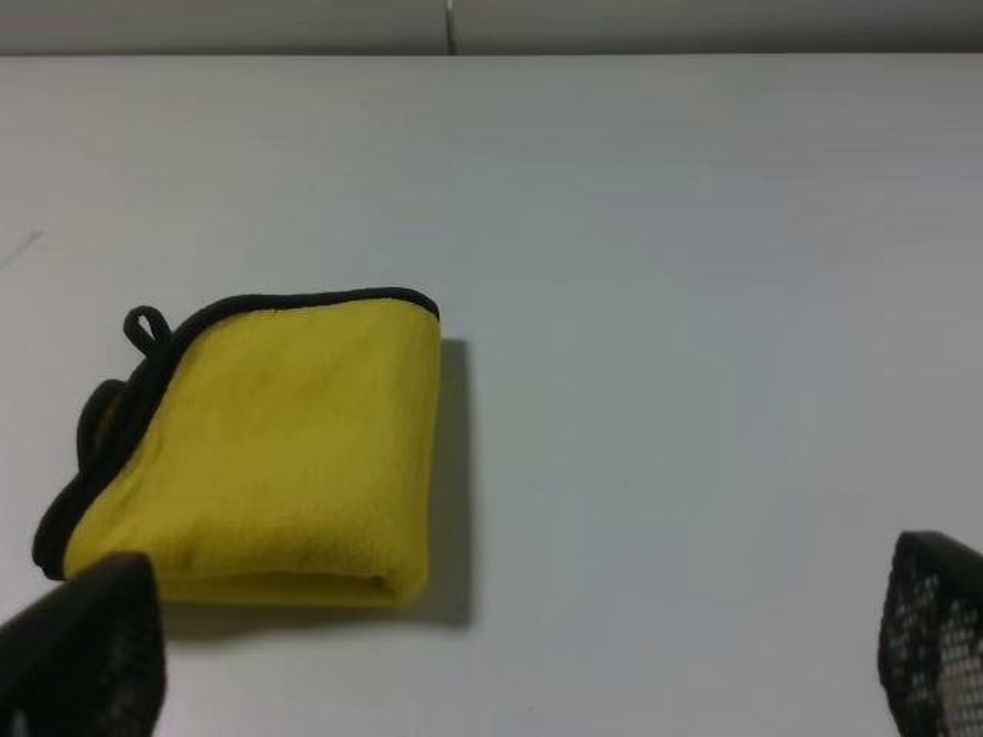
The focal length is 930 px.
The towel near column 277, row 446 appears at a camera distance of 39.5 centimeters.
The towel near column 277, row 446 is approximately 15.5 centimeters in width.
